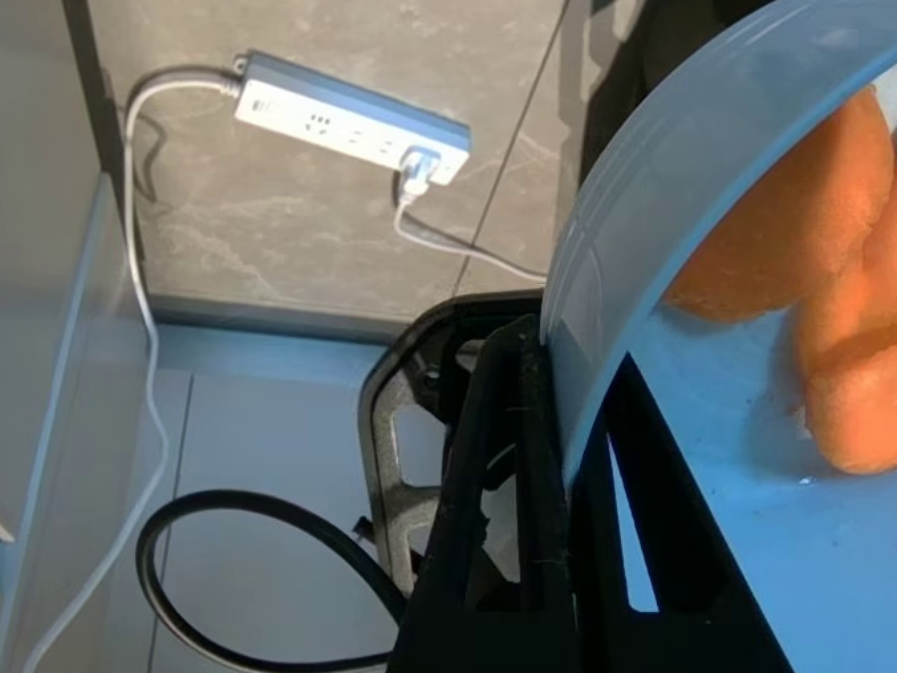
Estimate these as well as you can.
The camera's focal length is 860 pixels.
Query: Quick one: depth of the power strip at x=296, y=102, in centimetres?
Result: 73.6 cm.
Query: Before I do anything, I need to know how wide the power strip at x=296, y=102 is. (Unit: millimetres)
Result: 59 mm.
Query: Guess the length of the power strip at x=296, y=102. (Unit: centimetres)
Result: 20.7 cm.
